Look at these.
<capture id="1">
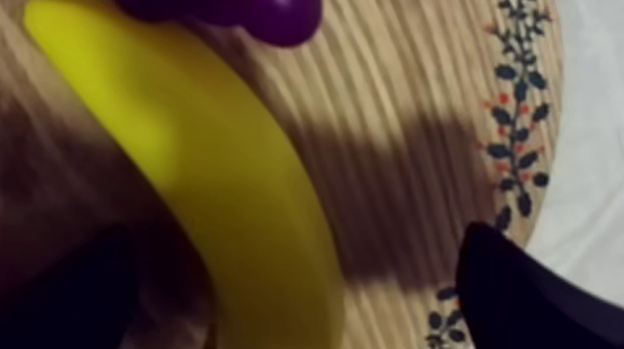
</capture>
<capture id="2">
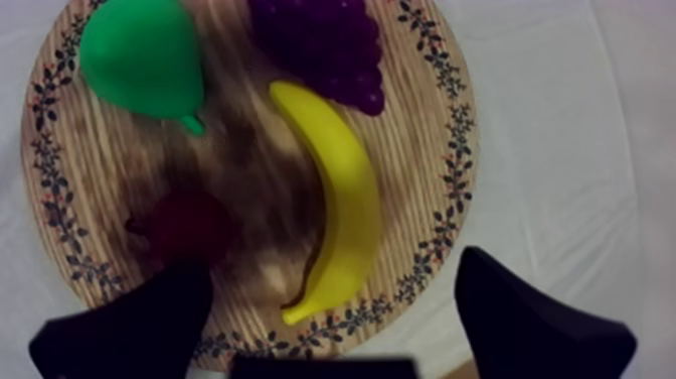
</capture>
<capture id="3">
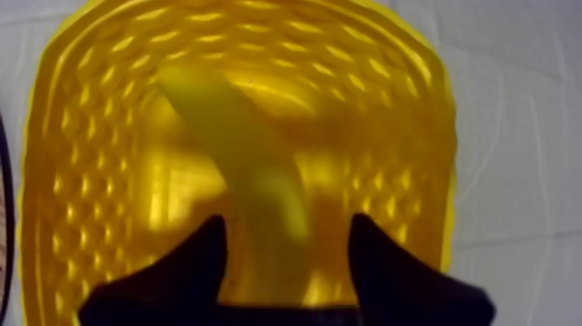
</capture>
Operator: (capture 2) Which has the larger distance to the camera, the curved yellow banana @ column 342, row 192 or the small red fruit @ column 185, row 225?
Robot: The curved yellow banana is more distant.
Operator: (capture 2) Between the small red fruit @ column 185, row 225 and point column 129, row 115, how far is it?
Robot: Estimated: 82 mm.
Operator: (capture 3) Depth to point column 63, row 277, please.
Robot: About 125 mm from the camera.
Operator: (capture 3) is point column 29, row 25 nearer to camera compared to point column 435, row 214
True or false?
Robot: false
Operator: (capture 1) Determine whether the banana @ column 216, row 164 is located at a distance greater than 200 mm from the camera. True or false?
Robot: false
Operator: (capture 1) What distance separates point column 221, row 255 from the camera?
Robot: Around 105 mm.
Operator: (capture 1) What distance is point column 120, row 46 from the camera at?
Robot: Roughly 94 mm from the viewpoint.
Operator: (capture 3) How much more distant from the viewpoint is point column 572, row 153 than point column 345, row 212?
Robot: The gap is 75 mm.
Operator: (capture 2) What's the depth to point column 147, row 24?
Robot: 157 mm.
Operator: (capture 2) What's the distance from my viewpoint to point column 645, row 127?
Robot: The depth is 340 mm.
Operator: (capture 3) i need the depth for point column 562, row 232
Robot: 274 mm from the camera.
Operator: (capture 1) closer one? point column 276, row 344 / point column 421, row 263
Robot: Point column 276, row 344 is nearer.
